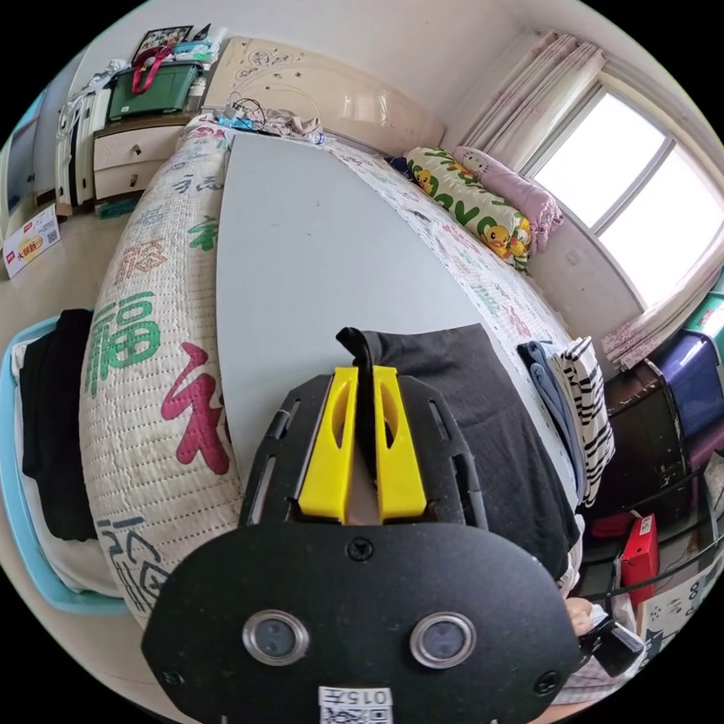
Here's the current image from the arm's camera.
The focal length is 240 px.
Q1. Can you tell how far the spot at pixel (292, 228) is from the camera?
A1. 46.8 centimeters

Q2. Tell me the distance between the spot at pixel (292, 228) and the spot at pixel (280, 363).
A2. 35.5 centimeters

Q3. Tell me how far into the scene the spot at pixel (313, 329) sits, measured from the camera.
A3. 33.6 centimeters

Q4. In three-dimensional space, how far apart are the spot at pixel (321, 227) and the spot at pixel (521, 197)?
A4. 196.5 centimeters

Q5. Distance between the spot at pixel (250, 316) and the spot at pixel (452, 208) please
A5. 201.5 centimeters

